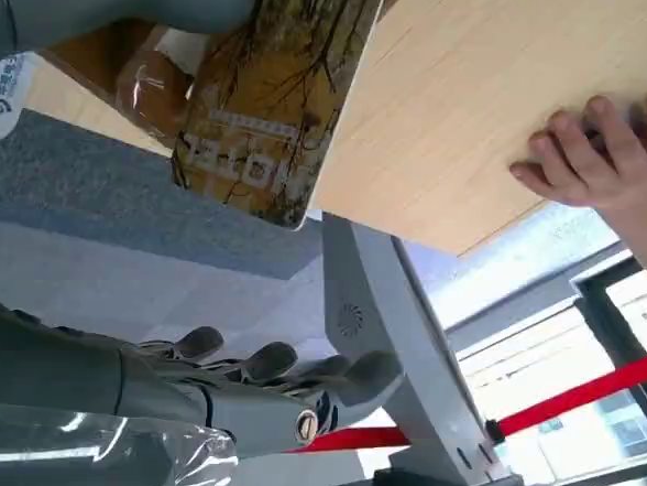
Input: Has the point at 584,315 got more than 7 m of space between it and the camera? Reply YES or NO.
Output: NO
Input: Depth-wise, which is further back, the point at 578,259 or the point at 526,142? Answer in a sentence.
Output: Measured from the camera, the farther of the point at 578,259 and the point at 526,142 is the point at 578,259.
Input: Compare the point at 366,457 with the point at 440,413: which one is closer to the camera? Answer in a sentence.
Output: Between the point at 366,457 and the point at 440,413, the one more in the foreground is the point at 440,413.
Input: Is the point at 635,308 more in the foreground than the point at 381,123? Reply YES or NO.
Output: NO
